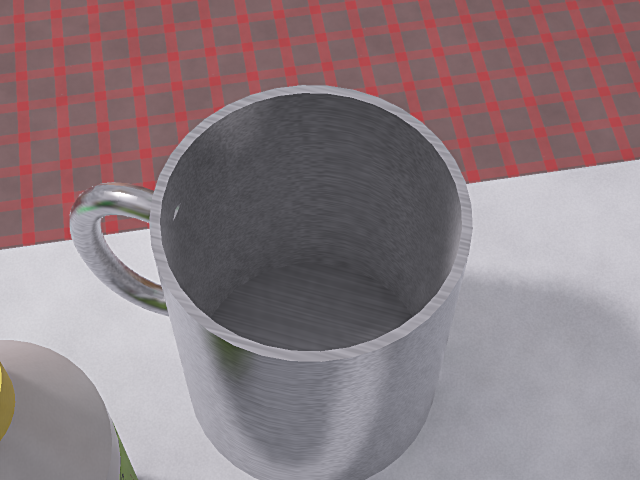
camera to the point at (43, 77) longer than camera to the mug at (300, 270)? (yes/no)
yes

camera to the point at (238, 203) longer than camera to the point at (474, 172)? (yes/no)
no

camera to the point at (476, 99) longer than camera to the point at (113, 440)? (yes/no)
yes

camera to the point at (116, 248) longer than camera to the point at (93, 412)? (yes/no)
yes

